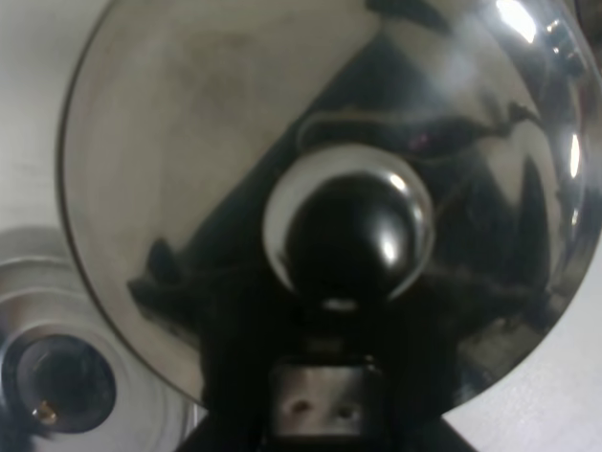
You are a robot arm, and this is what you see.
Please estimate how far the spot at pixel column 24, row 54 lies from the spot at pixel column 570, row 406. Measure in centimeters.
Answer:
about 20.8 cm
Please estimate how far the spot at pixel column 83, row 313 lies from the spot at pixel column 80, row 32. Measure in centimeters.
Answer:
about 9.2 cm
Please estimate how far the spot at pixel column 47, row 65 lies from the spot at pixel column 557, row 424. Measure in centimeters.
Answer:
about 20.0 cm
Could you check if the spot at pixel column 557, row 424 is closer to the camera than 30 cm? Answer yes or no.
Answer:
yes
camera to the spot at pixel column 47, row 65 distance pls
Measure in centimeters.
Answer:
about 19.1 cm
